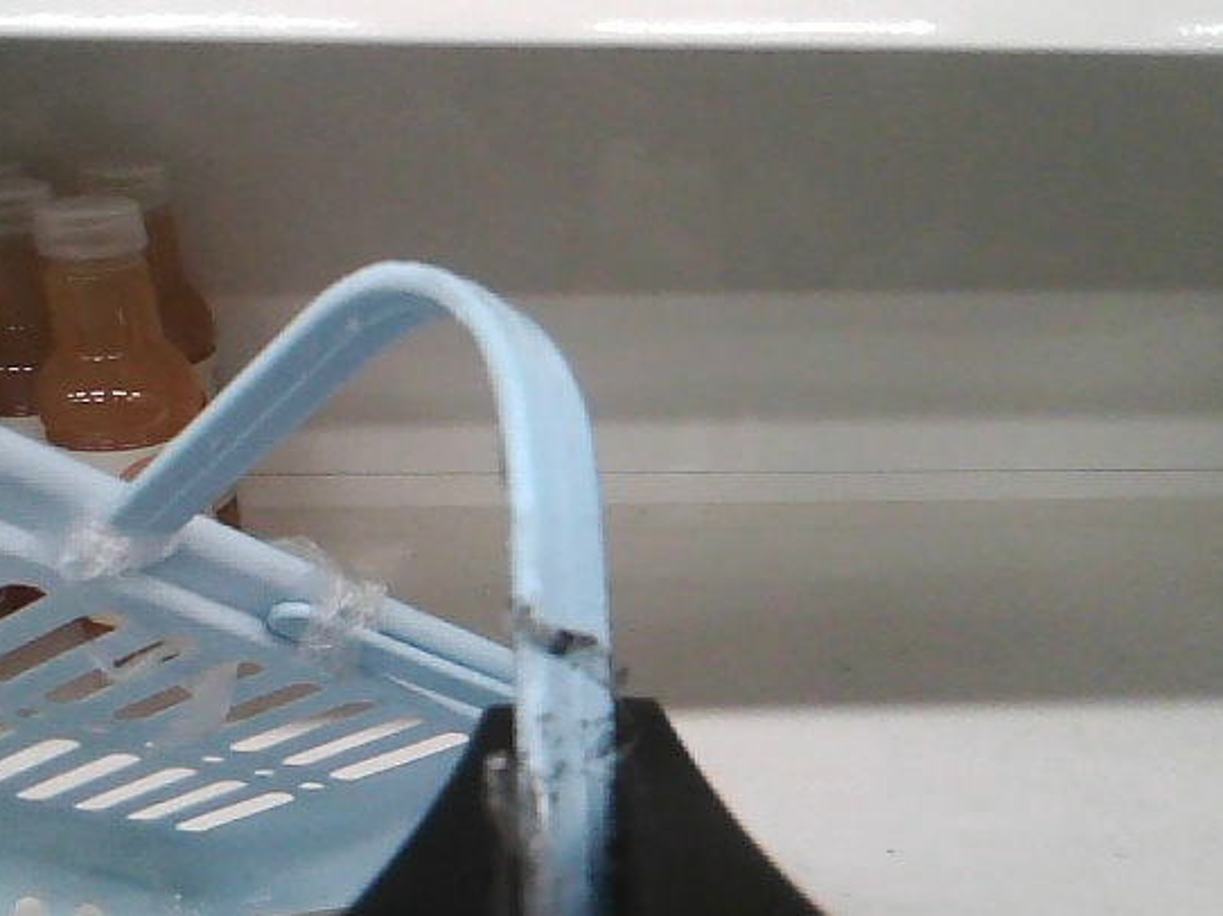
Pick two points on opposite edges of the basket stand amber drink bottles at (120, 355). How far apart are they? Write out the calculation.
Actual span ≈ 9.1 cm
Opposite edges: (120, 197), (120, 452)
Apparent span = 452 − 197 = 255 px
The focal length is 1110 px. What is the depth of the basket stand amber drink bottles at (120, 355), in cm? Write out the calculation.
Depth = focal length × actual span / apparent span = 1110 × 9.1 / 255 = 39.6 cm
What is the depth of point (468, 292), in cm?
11.6
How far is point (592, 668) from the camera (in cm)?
10.2
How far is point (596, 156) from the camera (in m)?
0.543
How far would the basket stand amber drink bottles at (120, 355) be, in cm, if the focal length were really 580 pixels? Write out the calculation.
Depth = focal length × actual span / apparent span = 580 × 9.1 / 255 = 20.7 cm
